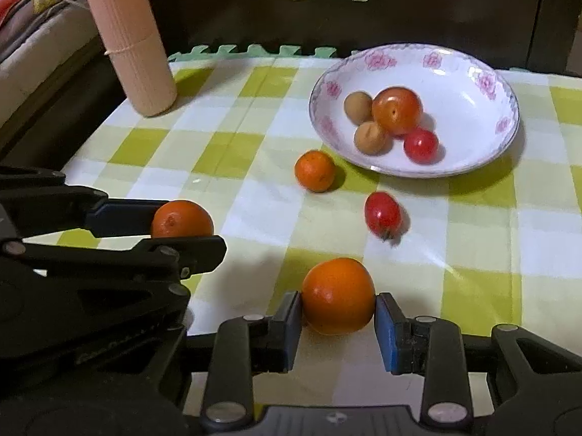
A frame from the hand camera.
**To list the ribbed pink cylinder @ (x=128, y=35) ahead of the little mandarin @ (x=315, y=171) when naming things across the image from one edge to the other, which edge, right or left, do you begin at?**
left

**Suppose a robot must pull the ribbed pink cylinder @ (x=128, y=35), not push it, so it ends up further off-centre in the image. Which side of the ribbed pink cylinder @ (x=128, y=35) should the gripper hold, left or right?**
left

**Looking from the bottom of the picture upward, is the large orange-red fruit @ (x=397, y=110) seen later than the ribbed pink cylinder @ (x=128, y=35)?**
no

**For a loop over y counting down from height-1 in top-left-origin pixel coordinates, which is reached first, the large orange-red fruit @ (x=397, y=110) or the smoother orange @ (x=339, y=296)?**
the smoother orange

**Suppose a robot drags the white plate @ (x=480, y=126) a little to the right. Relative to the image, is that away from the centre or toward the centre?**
away from the centre

